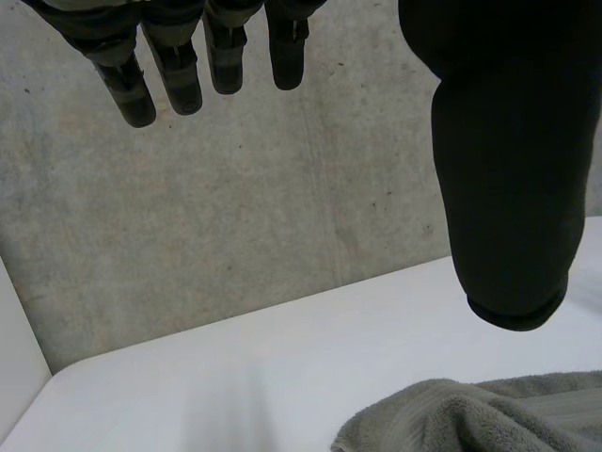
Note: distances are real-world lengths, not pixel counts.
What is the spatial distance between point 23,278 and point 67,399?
224 mm

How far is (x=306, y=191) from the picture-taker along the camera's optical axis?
0.711m

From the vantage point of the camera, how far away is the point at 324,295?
74.3cm

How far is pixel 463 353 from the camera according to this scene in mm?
490

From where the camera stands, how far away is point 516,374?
0.434 meters

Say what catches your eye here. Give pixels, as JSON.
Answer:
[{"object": "towel", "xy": [488, 418]}]

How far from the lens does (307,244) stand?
0.734 metres

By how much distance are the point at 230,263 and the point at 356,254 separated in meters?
0.255

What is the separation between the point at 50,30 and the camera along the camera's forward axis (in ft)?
1.874

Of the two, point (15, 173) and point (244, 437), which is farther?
point (15, 173)

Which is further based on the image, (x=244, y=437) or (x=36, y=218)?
(x=36, y=218)

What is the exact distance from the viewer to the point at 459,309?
0.595 meters

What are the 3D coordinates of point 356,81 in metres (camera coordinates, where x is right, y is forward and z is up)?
(0.103, 0.688, 0.276)

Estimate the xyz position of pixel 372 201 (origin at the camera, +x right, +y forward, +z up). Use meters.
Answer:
(0.141, 0.745, 0.055)

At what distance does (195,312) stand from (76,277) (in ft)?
0.712

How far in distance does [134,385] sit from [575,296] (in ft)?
2.268

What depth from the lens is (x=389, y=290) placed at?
0.709 metres
